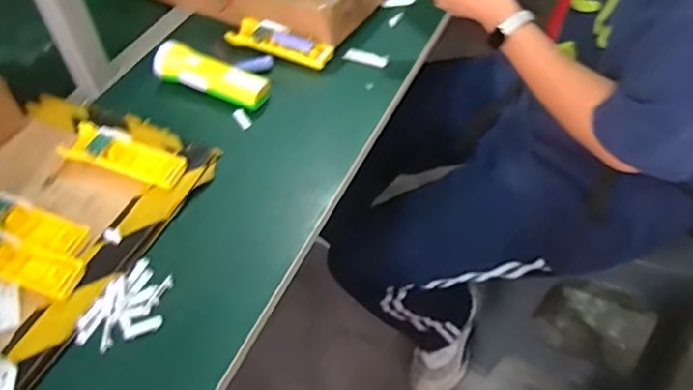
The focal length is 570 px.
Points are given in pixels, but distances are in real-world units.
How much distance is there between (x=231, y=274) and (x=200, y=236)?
0.062m

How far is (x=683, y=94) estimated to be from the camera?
0.591 meters

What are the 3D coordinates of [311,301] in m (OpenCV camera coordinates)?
(-0.082, 0.245, 1.317)

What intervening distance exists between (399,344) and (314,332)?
19.3cm

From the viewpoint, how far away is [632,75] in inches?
24.72

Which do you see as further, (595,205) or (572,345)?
(572,345)

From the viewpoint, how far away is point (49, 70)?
1.289 metres

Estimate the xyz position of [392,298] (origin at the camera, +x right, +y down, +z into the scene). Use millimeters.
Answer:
(76, 171, 959)

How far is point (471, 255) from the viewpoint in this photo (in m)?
0.903

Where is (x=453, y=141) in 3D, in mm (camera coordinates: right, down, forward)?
(187, -94, 1011)

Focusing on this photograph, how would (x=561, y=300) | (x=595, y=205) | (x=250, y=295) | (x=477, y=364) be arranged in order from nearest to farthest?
1. (x=250, y=295)
2. (x=595, y=205)
3. (x=477, y=364)
4. (x=561, y=300)

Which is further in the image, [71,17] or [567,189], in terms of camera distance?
[567,189]

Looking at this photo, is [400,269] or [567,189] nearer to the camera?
[567,189]

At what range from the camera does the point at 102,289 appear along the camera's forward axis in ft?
1.905

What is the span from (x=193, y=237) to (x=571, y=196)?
0.520 meters

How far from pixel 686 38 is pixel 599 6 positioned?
0.856ft

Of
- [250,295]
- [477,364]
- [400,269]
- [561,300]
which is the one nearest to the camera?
[250,295]

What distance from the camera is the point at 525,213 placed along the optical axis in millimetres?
862

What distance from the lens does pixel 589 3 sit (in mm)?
818

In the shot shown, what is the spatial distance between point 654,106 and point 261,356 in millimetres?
941

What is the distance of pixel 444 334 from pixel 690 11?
0.862 meters

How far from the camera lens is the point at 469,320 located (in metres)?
1.258

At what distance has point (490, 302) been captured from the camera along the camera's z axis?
124.9 cm
